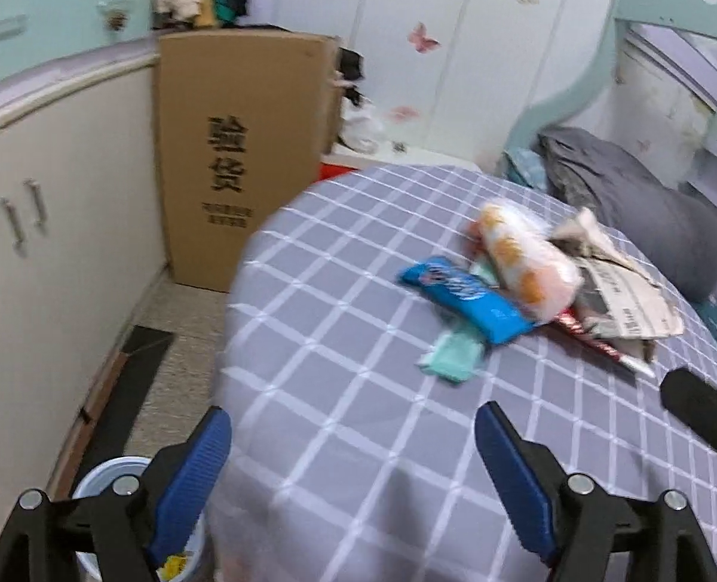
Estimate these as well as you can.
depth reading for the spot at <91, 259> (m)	0.704
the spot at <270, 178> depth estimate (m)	0.936
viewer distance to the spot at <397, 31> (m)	1.214
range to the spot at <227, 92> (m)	0.772
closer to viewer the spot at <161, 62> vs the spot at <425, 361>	spot at <425, 361>
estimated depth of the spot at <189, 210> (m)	0.997
